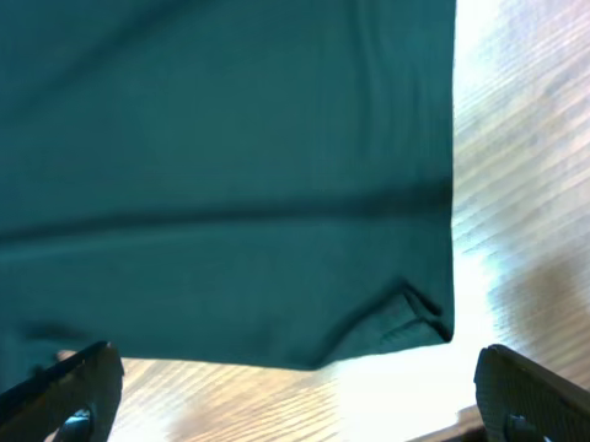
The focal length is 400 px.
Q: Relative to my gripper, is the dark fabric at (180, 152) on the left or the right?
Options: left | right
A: left
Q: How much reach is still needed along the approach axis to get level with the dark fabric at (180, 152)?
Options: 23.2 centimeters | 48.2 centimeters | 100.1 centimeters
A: 23.2 centimeters
